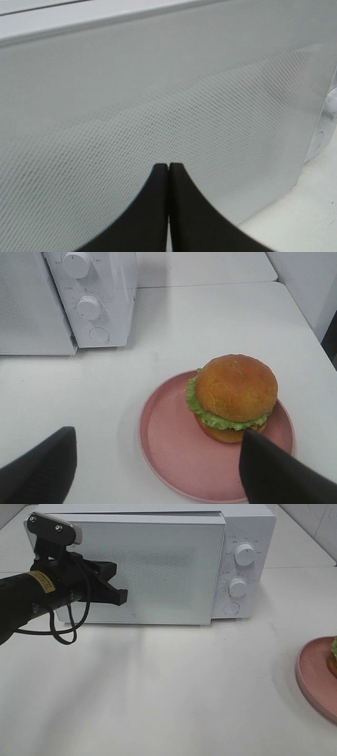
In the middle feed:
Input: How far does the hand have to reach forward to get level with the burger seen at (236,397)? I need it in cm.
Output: The burger seen at (236,397): 19.9 cm.
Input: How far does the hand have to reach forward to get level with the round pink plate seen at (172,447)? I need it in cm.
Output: The round pink plate seen at (172,447): 22.4 cm.
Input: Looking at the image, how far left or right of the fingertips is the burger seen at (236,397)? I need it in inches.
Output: Something like 3.7 in right.
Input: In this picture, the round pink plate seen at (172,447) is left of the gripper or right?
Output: Right, judging by the image.
